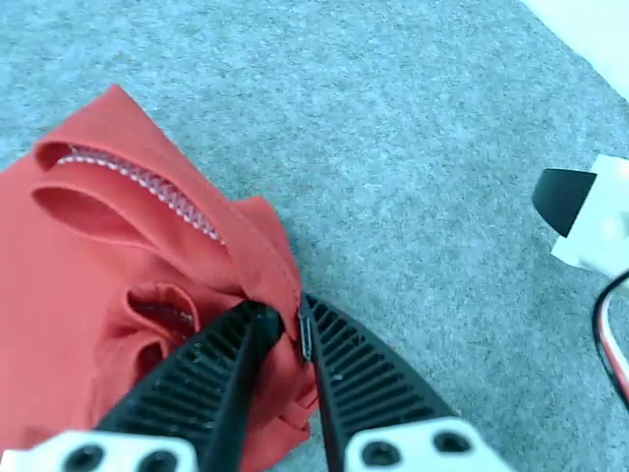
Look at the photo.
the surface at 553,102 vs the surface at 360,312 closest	The surface at 360,312
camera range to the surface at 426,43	30.4 cm
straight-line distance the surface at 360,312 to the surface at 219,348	12.7 cm
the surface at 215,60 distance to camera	25.6 cm
